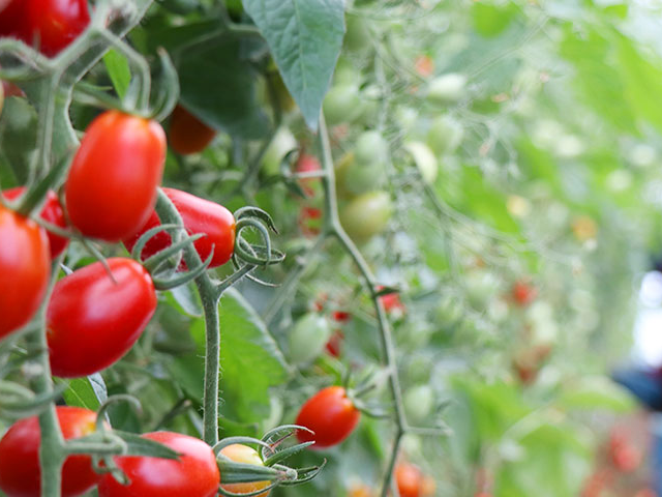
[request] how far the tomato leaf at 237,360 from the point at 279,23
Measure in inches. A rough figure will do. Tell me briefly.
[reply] ~6 inches
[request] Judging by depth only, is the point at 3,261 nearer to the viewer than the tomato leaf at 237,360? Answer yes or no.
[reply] yes
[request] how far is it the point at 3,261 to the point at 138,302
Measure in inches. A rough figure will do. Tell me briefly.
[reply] ~2 inches
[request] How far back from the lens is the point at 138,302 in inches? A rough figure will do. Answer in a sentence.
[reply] It's roughly 16 inches from the lens.
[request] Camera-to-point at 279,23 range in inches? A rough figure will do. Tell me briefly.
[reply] Close to 20 inches.
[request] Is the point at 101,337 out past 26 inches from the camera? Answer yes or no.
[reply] no
